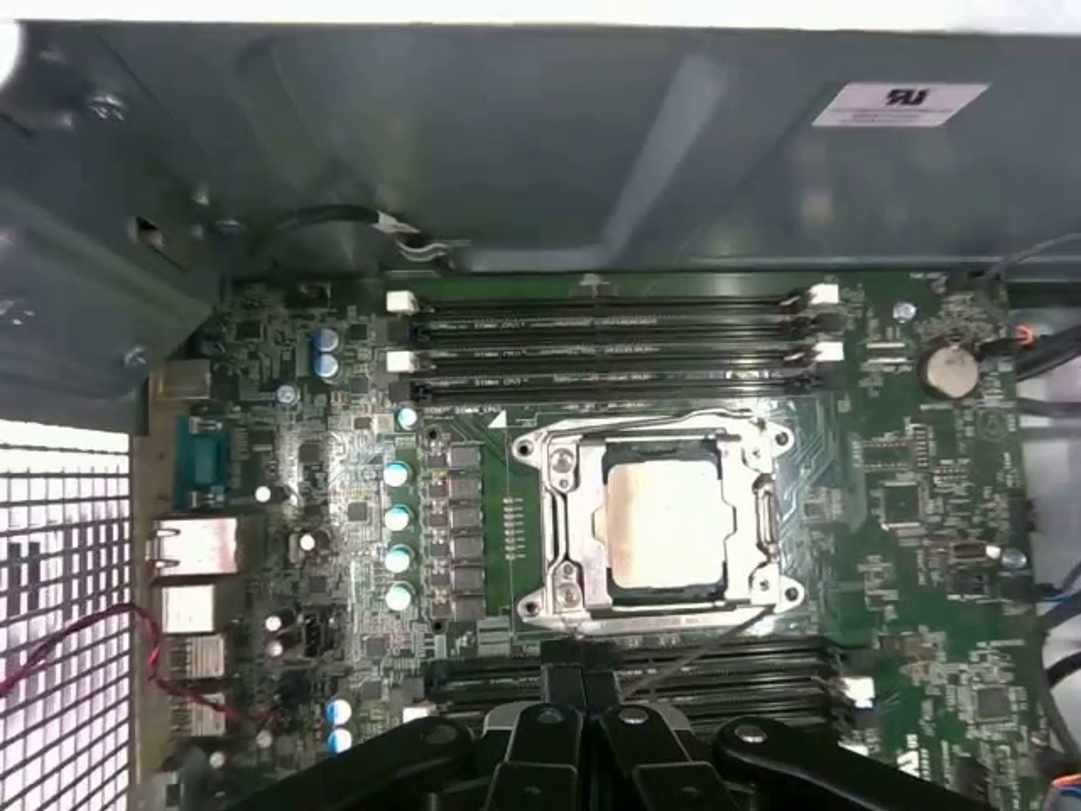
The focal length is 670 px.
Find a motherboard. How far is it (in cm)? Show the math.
Position in the image: (445, 473)
Edges: (158, 528), (1028, 541)
Size in the image = sqrt((1028 - 158)^2 + (541 - 528)^2) = 870 px
Real size ≈ 30.6 cm
Depth = focal length * real size / size in the image = 670 * 30.6 / 870 = 23.6 cm
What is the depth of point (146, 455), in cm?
20.1
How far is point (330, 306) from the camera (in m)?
0.240
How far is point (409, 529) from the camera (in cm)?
23.5
